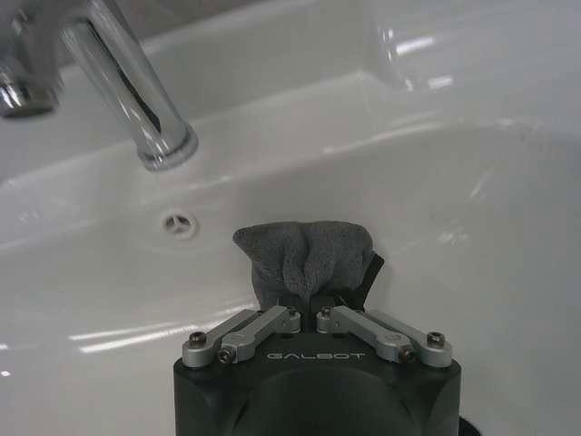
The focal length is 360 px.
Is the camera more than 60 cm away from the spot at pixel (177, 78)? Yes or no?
no
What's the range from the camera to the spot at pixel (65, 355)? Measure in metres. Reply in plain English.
Looking through the camera, the spot at pixel (65, 355) is about 0.299 m away.
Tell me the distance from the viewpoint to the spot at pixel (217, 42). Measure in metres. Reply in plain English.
The spot at pixel (217, 42) appears at a camera distance of 0.260 m.
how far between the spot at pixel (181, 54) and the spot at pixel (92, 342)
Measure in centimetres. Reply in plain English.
Straight-line distance, the spot at pixel (181, 54) to the spot at pixel (92, 342): 24.8 cm.
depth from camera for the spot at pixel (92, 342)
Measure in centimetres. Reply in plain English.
The distance from the camera to the spot at pixel (92, 342) is 29.9 cm.
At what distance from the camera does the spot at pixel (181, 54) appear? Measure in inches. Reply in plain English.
The camera sees the spot at pixel (181, 54) at a depth of 10.3 in.
